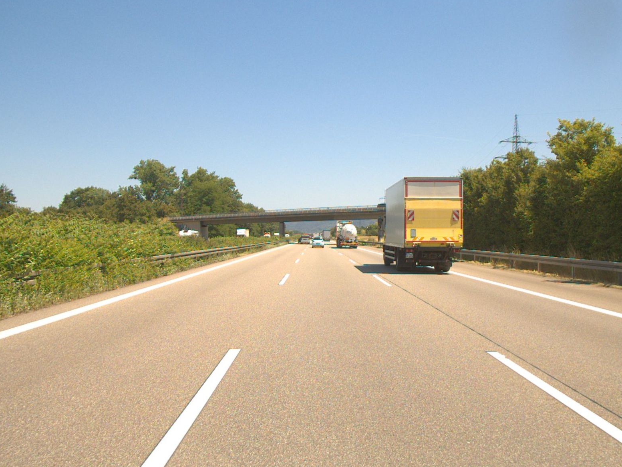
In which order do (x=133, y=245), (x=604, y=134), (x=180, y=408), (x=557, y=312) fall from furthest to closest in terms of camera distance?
1. (x=604, y=134)
2. (x=133, y=245)
3. (x=557, y=312)
4. (x=180, y=408)

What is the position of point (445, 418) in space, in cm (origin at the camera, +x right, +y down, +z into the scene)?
(114, 150, 547)

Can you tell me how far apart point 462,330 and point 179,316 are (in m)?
5.24

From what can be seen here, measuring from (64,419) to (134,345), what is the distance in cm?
357

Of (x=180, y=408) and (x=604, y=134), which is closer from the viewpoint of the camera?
(x=180, y=408)

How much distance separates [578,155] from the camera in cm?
2982

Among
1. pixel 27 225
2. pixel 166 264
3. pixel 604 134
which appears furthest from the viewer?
pixel 604 134

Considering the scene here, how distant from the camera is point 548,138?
33.2m

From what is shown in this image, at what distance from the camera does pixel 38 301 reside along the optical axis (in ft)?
43.6

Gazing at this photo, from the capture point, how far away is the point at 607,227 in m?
27.7

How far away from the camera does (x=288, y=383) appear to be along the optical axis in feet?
22.1

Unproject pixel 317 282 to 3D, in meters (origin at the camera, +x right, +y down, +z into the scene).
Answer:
(0.20, 1.56, 21.47)

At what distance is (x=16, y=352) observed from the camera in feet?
27.7

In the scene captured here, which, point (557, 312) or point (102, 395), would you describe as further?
point (557, 312)

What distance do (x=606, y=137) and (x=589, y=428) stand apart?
30.7 meters

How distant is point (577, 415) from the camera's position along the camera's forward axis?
18.1 ft

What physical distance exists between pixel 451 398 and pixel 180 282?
15593 mm

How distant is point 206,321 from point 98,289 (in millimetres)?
6541

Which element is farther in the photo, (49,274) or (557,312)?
(49,274)

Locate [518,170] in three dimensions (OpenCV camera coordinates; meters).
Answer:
(13.58, -3.91, 41.80)

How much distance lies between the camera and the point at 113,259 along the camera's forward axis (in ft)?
63.1

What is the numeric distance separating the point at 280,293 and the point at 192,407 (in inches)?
449

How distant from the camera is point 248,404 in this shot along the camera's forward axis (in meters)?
5.91
